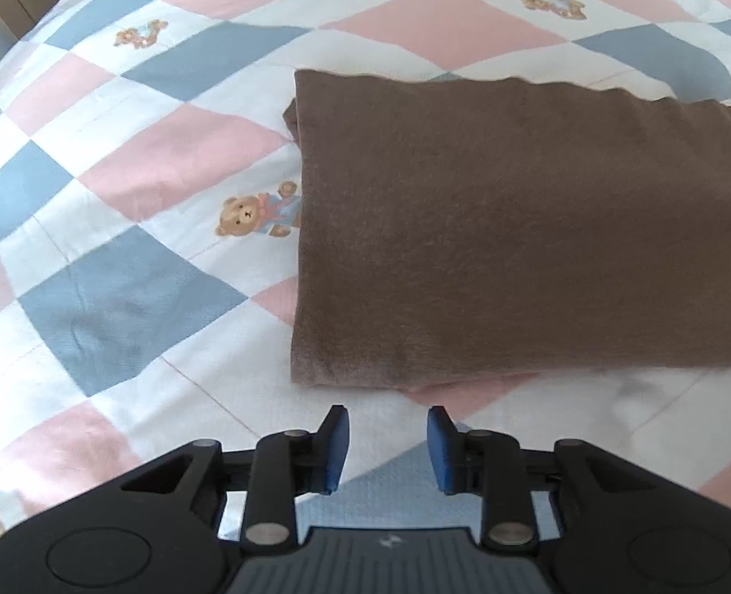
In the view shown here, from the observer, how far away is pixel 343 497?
0.184 m

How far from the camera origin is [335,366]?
0.195 m

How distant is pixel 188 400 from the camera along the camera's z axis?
219mm

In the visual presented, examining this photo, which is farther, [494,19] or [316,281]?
[494,19]

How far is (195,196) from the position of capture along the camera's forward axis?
0.947 feet

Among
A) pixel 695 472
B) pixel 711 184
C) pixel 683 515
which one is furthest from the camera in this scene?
pixel 711 184

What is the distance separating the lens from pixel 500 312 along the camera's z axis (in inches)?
8.06

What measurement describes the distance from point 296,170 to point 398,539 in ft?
0.864

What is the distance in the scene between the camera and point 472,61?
0.295m

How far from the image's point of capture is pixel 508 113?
0.259 m

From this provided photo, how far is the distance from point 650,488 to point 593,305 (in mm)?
158

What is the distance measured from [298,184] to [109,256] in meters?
0.160

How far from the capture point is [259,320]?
0.763 ft

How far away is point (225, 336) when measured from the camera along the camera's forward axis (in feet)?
0.765

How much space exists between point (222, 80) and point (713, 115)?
17.55 inches

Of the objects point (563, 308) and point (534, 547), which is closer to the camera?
point (534, 547)

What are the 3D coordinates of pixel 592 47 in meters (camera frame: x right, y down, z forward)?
(0.206, -0.237, 0.293)

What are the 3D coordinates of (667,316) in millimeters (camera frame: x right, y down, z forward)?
(171, 9, 190)

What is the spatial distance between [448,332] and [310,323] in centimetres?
6.8

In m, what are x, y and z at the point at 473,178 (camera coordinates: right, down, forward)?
(0.064, -0.072, 0.238)

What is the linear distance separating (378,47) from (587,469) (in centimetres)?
34.5

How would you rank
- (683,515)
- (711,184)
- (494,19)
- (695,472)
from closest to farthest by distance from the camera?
(683,515) → (695,472) → (711,184) → (494,19)

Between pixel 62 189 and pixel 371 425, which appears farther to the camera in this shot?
pixel 62 189
